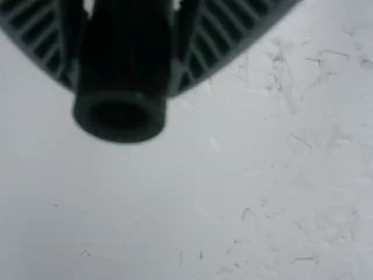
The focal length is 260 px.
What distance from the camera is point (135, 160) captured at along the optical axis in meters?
0.248

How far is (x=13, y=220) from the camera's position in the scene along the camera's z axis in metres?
0.241

